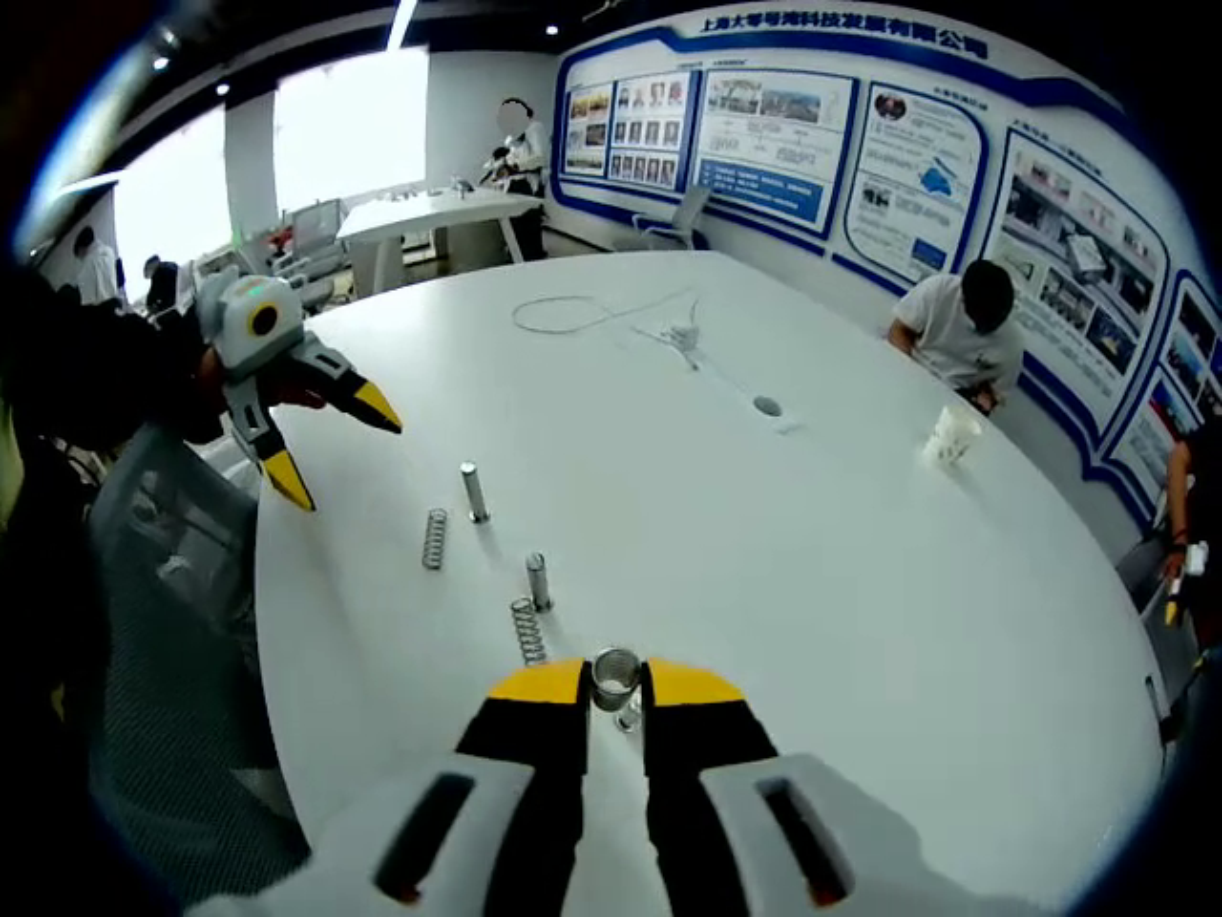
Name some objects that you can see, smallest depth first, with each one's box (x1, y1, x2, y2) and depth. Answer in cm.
1. metal pin: [615, 688, 643, 734], 21.5 cm
2. metal pin: [525, 552, 554, 611], 24.0 cm
3. metal pin: [460, 462, 491, 523], 31.5 cm
4. white table: [256, 252, 1161, 915], 39.4 cm
5. white paper cup: [922, 405, 983, 466], 40.0 cm
6. white table: [336, 187, 540, 292], 154.2 cm
7. gray mesh chair: [632, 185, 710, 250], 234.0 cm

